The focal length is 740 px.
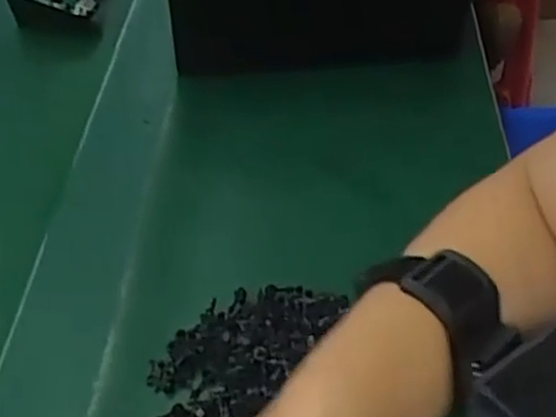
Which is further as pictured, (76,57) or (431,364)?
(76,57)

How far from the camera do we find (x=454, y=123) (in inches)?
23.87

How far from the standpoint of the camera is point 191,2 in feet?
1.724

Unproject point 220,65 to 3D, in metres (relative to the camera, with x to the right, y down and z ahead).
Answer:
(-0.042, -0.107, 0.564)

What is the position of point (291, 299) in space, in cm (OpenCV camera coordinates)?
(0.9, 5.2, 42.5)

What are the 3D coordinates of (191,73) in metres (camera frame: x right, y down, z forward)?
(-0.063, -0.101, 0.563)

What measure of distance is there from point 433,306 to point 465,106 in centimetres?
33.5

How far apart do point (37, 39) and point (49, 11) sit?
0.139 feet

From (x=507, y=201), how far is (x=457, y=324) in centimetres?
7.4

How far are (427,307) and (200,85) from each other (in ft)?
1.048

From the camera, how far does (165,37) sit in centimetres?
54.0

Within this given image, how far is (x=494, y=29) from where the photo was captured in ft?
4.526

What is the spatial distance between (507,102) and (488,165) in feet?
3.147

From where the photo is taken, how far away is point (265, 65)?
1.865 feet

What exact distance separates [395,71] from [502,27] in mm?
901

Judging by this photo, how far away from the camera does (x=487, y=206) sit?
1.147ft

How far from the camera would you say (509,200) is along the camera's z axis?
1.133 feet

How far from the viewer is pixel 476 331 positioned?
1.013ft

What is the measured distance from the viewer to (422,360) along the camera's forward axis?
0.285 m
